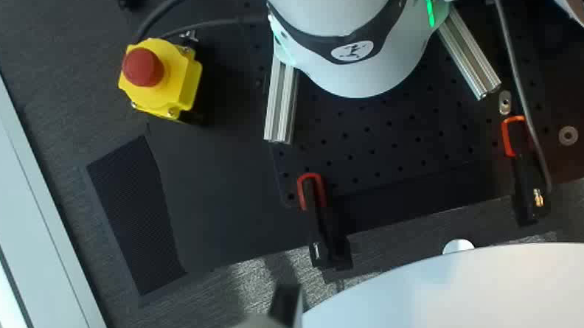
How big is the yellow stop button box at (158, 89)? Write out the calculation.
Real size ≈ 8.4 cm
Endpoints: (153, 115), (169, 42)
Size in the image = √((169 − 153)² + (115 − 42)²) = 75 px
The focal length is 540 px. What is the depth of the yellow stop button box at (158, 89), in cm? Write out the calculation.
Depth = focal length × real size / size in the image = 540 × 8.4 / 75 = 60.5 cm
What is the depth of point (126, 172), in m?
1.53
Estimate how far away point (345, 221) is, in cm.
62.1
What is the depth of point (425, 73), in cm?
59.3
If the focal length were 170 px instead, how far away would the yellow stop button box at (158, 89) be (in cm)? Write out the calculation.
Depth = focal length × real size / size in the image = 170 × 8.4 / 75 = 19.0 cm
